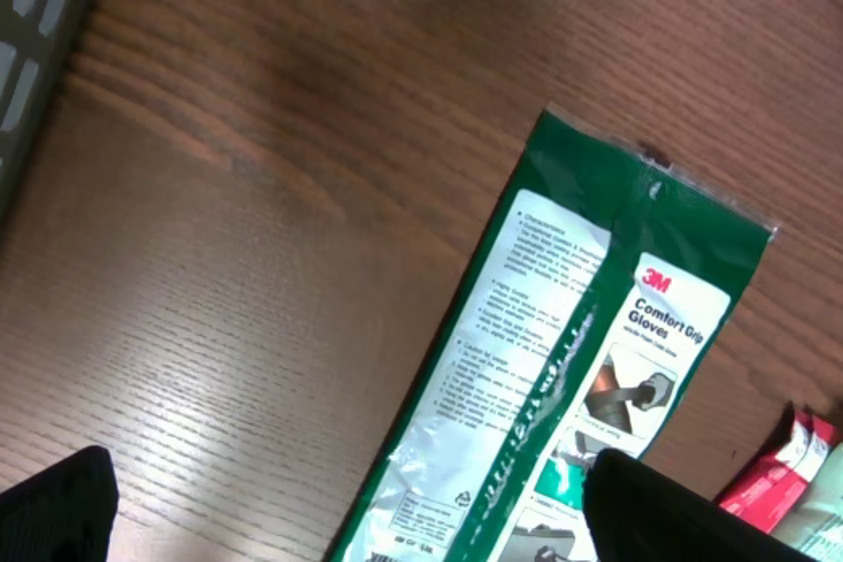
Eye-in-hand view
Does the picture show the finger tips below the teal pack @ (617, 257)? Yes.
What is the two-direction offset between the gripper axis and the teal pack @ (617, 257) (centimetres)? Move 13.3 centimetres right and 2.5 centimetres down.
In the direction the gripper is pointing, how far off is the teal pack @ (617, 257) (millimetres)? I'd say 166 millimetres.
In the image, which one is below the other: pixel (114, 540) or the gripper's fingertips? In the image, pixel (114, 540) is below the gripper's fingertips.
